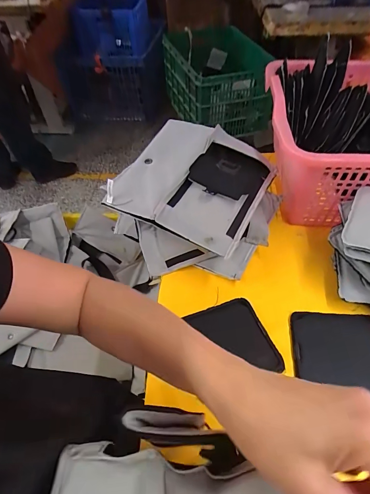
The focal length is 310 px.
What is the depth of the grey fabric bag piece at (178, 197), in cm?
51.9
